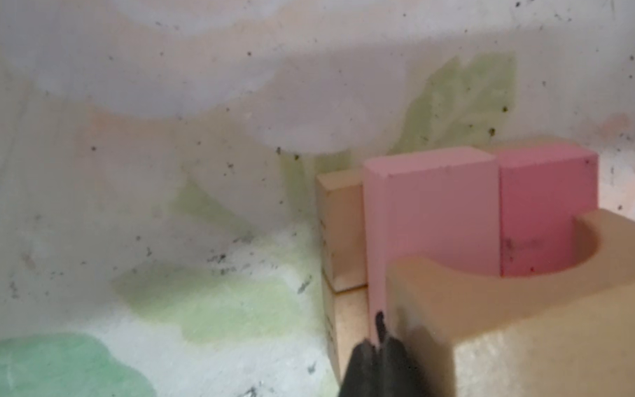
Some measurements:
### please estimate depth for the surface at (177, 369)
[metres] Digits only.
0.135

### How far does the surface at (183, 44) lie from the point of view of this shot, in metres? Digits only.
0.113

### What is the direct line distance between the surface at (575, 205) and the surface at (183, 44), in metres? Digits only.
0.102

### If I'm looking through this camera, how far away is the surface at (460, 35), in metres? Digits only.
0.125

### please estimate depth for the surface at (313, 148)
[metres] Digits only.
0.126

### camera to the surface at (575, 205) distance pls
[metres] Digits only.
0.111

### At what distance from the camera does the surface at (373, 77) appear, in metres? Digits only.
0.124

